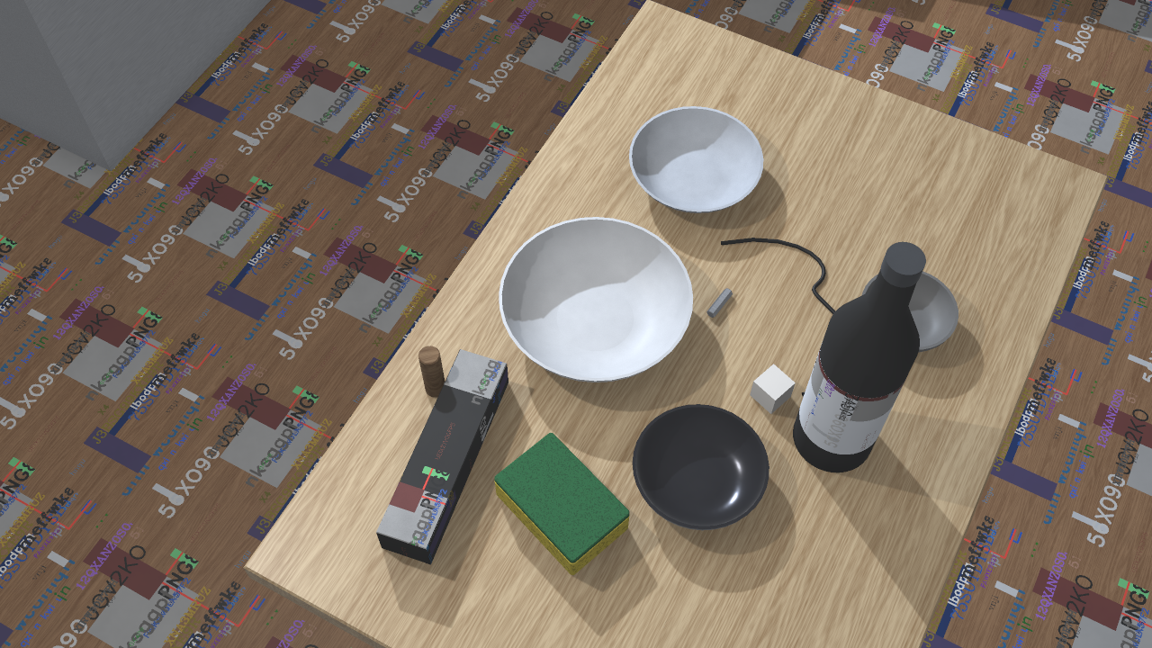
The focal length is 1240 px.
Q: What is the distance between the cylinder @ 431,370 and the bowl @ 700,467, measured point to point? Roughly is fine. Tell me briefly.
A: About 11in.
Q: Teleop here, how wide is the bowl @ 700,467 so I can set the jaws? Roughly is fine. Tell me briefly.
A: roughly 5in
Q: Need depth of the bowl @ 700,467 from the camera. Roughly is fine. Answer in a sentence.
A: I'd say 46in.
